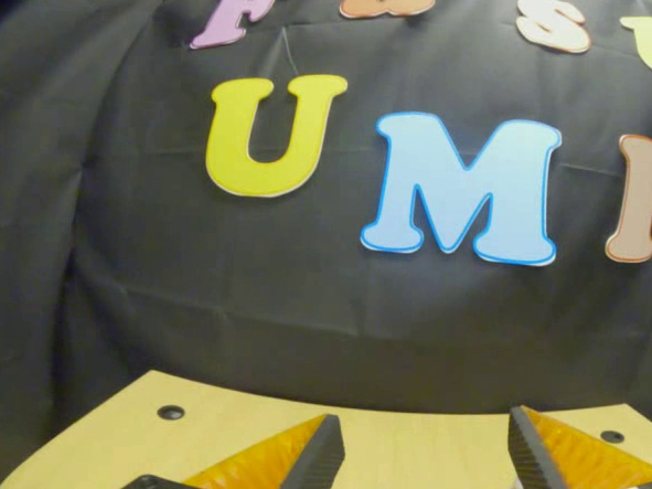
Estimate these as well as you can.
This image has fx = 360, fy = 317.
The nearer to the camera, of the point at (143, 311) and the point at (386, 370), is the point at (386, 370).
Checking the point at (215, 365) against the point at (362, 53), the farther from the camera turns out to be the point at (215, 365).
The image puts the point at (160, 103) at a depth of 69.7 cm.
